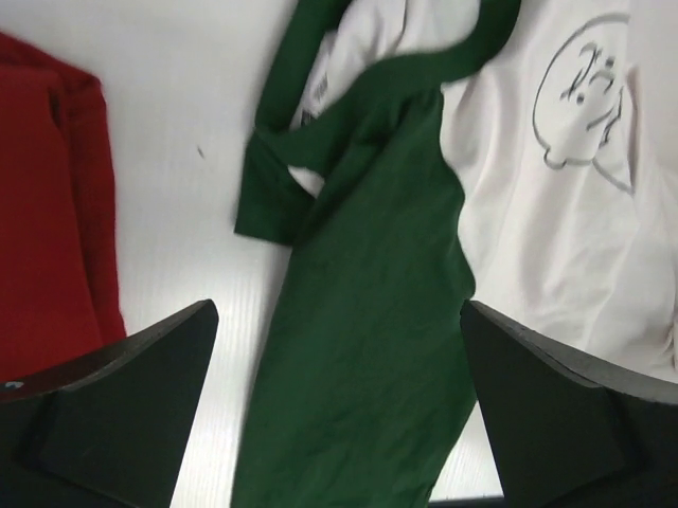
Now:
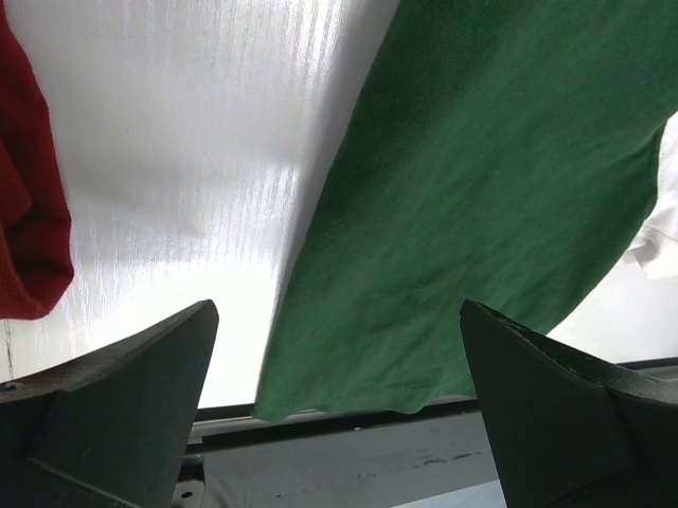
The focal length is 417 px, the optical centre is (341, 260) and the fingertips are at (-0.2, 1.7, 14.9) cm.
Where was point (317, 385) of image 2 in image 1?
[273, 501]
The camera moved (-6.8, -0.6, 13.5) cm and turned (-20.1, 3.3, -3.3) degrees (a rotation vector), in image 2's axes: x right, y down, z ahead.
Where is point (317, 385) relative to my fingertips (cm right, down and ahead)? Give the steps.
In image 1: (273, 501)
Lens distortion: small
Corrected for the turn = (273, 501) rotated by (20.1, -3.3, 3.3) degrees = (249, 330)
Shift in x = 249 − 317 = -68 px
Pixels from centre = 249 − 341 = -92 px
Depth = (focal length × move right − pixels from centre × move ahead) ÷ shift = (417 × (-6.8) − (-92) × 13.5) ÷ (-68) = (-2835.6 − (-1242)) ÷ (-68) = -1593.6 ÷ (-68) = 23.4 cm
Right of the camera = (x − centre x) × depth ÷ focal length = (317 − 341) × 23.4 ÷ 417 = -1.3 cm
Down from the camera = (y − centre y) × depth ÷ focal length = (385 − 260) × 23.4 ÷ 417 = 7.0 cm
Offset = (right, down, depth) − fingertips = (-1.3, 7.0, 23.4) − (-0.2, 1.7, 14.9) = (-1.1, 5.3, 8.5) cm
Is that point where the fingertips would close? no
